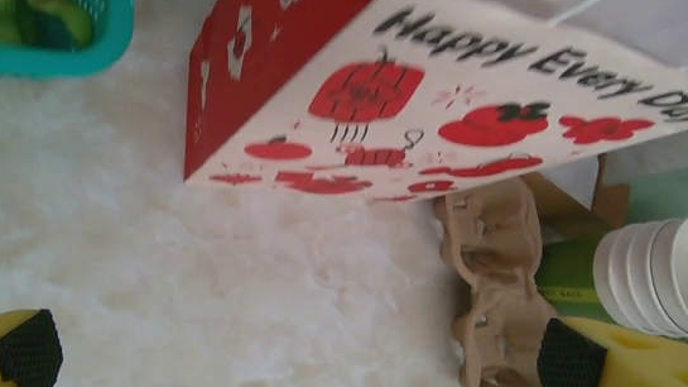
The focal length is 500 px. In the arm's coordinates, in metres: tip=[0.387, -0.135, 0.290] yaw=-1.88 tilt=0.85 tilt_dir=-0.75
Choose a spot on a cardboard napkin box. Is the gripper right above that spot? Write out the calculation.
Cardboard napkin box: at (367, 61)
Spot straight below the gripper: (117, 315)
Gap right in the image ~ 0.054 m
Gap up in the image ~ 0.096 m
Image right, in the arm's axes = (cos(yaw), sin(yaw)) = (cos(-1.88), sin(-1.88)) = (-0.304, -0.953)
Image up, in the arm's axes = (-sin(yaw), cos(yaw)) = (0.953, -0.304)
Move = gap right * image right + gap up * image up = 0.054 * (-0.304, -0.953) + 0.096 * (0.953, -0.304) = (0.075, -0.081) m
New position = tip + move = (0.387, -0.135) + (0.075, -0.081) = (0.462, -0.216) m
Length of the move = sqrt(0.075**2 + (-0.081)**2) = 0.110 m
Lined up (within 0.02 m)? 0.110 >= 0.02, so no
